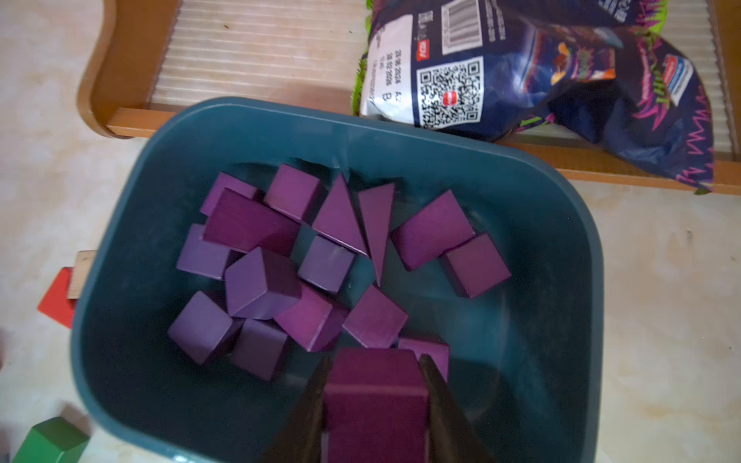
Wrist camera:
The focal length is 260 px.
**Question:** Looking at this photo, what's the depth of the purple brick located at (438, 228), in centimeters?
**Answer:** 16 cm

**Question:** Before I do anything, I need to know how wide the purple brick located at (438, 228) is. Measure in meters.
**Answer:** 0.03 m

